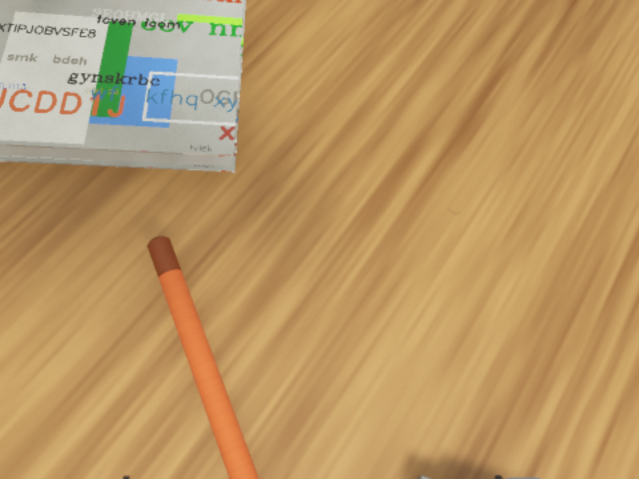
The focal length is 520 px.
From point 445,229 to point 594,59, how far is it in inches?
5.06

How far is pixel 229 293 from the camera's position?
0.19 m

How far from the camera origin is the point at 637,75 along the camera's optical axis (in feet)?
0.83

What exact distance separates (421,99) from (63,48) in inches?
6.03

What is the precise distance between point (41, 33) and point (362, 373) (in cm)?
18.7

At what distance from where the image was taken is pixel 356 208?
20.9 cm

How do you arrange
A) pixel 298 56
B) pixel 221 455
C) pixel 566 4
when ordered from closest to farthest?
pixel 221 455 < pixel 298 56 < pixel 566 4

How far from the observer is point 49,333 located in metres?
0.18

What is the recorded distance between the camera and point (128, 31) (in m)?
0.22

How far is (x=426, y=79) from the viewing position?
0.24m

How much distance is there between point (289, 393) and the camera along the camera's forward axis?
0.582 feet

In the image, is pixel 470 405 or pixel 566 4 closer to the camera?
pixel 470 405

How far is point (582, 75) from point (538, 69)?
2.2 cm

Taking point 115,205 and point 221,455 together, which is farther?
point 115,205

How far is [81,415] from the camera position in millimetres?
168

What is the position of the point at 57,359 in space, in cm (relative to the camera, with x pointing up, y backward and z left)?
(-4.1, -17.4, 8.8)

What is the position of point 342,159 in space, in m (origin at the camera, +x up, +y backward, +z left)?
(0.034, -0.217, -0.010)
